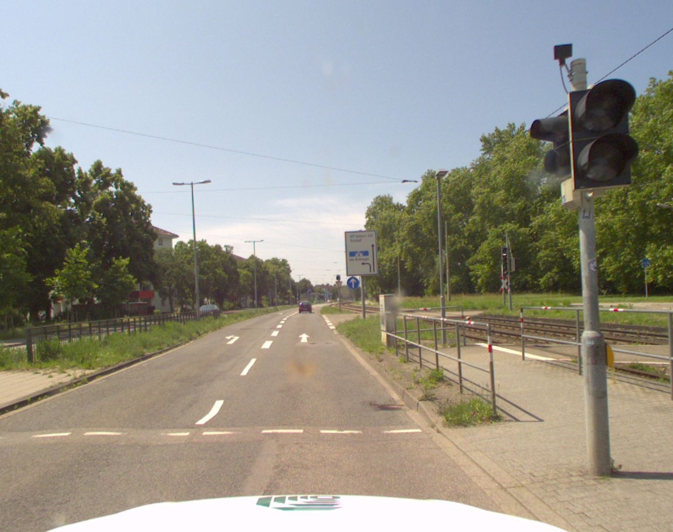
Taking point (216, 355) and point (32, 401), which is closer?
point (32, 401)

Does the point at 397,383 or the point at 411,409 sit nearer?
the point at 411,409

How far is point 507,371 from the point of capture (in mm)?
8836

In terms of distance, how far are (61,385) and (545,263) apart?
6837cm

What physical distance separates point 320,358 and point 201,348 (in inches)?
209

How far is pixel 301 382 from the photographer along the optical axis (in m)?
9.55

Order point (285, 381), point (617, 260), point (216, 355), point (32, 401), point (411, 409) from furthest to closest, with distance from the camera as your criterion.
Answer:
1. point (617, 260)
2. point (216, 355)
3. point (285, 381)
4. point (32, 401)
5. point (411, 409)

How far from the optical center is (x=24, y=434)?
18.9ft

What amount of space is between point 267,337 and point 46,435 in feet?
50.3

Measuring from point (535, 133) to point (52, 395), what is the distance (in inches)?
322

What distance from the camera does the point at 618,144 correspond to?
404cm

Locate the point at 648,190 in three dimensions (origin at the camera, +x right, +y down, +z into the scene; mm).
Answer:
(26056, -6141, 46749)

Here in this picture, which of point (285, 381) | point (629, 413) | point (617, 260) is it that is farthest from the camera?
point (617, 260)

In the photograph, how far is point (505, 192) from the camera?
75443 millimetres

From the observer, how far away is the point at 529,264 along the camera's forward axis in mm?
73591

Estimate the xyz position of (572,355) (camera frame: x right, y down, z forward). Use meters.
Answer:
(4.31, 1.67, 9.89)

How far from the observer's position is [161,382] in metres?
9.52

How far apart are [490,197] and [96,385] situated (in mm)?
70758

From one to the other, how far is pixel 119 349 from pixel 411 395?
890cm

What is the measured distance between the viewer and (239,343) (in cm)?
1844

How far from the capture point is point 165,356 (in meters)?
14.3

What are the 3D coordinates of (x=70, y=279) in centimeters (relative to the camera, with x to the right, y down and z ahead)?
(-1919, 98, 3520)

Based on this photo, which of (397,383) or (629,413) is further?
(397,383)
